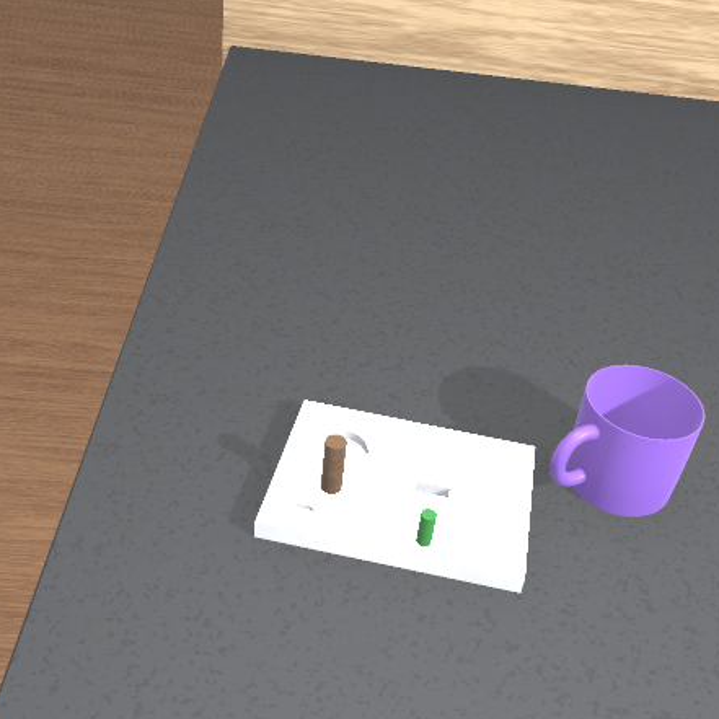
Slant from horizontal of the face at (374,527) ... 0 deg
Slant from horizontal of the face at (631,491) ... 88 deg
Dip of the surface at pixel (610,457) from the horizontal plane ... 89 deg
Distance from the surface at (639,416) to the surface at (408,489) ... 0.19 meters
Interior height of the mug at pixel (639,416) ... 0.07 meters
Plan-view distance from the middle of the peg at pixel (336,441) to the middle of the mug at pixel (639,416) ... 0.21 meters
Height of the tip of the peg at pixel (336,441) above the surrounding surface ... 0.04 meters
